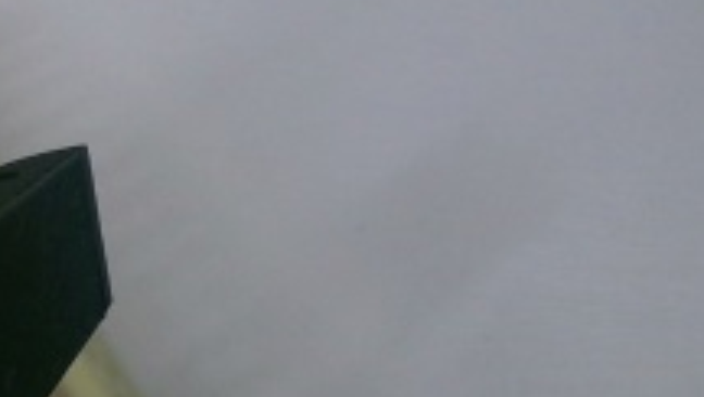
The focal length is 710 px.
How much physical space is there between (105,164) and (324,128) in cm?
7.6

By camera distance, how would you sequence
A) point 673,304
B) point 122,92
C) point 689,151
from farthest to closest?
point 122,92 → point 689,151 → point 673,304

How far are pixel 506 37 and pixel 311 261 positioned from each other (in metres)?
0.114

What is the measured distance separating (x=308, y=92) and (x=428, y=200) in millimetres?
61

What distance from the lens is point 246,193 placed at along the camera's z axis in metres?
0.240

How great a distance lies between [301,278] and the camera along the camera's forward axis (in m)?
0.225

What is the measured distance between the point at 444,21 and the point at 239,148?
0.092 m

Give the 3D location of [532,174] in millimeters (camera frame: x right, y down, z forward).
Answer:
(61, -8, 236)

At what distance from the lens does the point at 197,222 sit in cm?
23.6

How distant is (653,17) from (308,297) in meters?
0.168

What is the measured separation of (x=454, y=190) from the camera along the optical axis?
236 millimetres

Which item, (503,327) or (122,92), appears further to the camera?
(122,92)

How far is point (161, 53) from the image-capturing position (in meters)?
0.269

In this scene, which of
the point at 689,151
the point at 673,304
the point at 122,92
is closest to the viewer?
the point at 673,304

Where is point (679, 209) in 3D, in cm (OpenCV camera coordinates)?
(10.8, 0.4, 22.7)

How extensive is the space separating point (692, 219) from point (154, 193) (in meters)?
0.178

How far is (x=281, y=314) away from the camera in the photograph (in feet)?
0.722

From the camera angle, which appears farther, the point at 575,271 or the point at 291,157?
the point at 291,157

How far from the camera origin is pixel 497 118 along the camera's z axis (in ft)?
0.811

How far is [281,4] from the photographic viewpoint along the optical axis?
0.277 m

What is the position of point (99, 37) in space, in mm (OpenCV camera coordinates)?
(-96, -62, 275)

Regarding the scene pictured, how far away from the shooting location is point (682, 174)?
23.3cm
